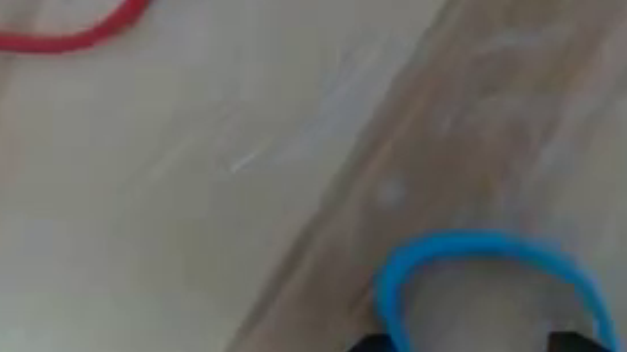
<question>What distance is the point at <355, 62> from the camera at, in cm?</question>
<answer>Approximately 9.4 centimetres.</answer>
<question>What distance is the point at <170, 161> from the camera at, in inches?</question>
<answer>Approximately 3.9 inches.</answer>
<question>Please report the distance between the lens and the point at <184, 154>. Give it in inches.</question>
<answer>Approximately 3.9 inches.</answer>
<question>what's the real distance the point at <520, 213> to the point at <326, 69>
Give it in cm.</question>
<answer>Approximately 3.3 centimetres.</answer>
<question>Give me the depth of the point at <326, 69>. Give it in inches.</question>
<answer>Approximately 3.7 inches.</answer>
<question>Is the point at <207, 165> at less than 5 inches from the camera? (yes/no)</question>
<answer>Yes.</answer>
